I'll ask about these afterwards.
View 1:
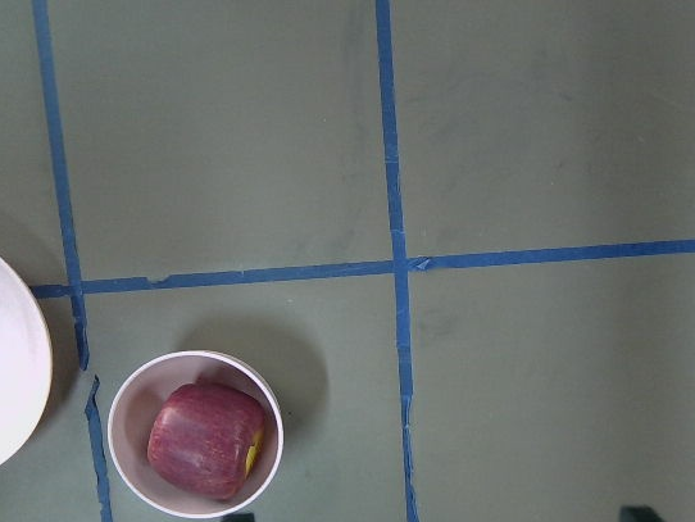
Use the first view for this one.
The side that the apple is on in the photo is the left.
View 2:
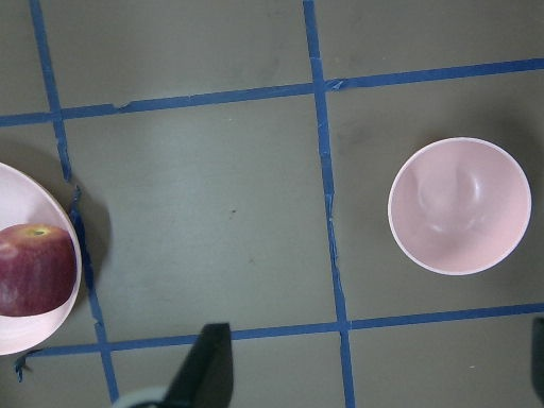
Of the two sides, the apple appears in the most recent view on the left.
